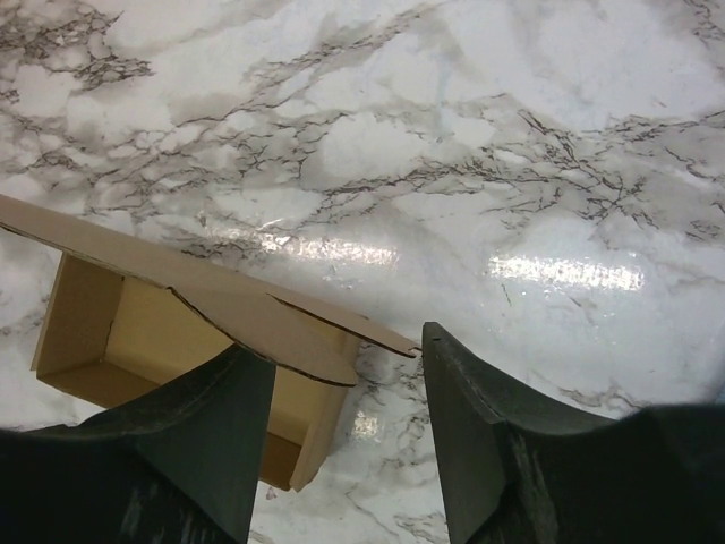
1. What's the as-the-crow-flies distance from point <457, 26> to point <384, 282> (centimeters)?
Best guess: 16.2cm.
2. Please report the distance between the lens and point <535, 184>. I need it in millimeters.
Estimated at 254mm.
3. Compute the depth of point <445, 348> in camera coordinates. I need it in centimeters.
It's 11.5cm away.
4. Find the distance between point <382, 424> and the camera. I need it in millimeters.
I'd say 266mm.
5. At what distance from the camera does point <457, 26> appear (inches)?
The depth is 10.6in.
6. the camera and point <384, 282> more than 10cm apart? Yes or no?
Yes
